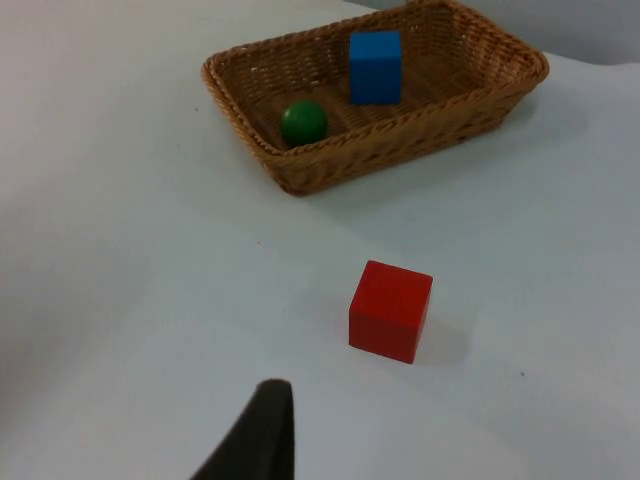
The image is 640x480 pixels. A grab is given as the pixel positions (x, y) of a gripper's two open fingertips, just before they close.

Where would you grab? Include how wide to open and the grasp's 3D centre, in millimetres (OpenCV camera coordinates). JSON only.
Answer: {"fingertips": [[343, 304], [438, 331]], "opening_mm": 71, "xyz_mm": [52, 44, 445]}

